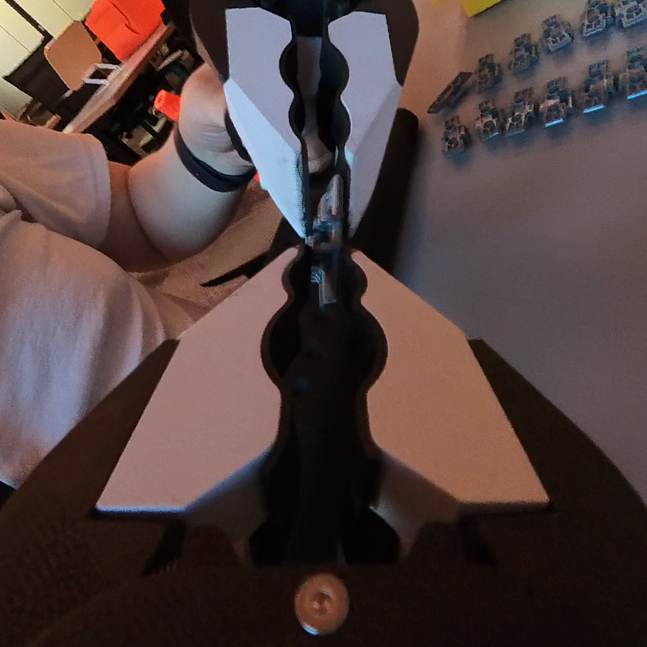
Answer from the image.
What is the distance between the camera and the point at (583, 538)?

6.2 cm

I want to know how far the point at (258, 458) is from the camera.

7.2 cm

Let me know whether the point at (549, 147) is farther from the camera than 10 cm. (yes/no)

yes

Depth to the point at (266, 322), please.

10.0 cm

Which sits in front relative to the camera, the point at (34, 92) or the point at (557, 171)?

the point at (557, 171)

